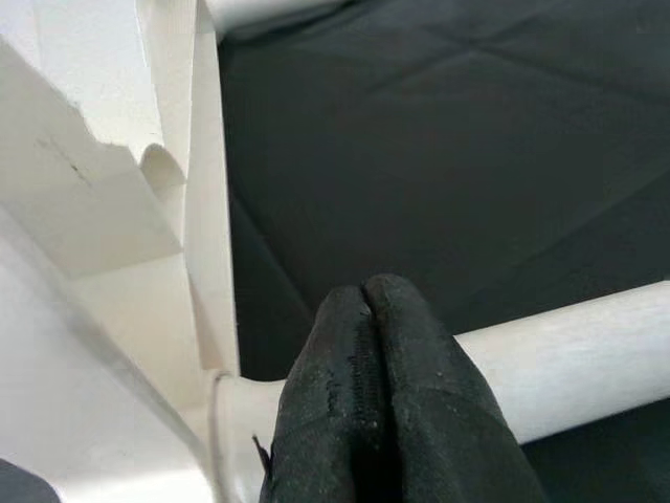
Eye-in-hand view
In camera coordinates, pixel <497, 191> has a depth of 26.9cm.
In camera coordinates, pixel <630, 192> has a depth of 24.8cm.
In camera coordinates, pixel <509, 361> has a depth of 12.9cm.
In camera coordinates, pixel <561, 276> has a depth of 21.2cm.
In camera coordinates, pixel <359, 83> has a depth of 40.8cm.
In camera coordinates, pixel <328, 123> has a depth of 36.4cm.
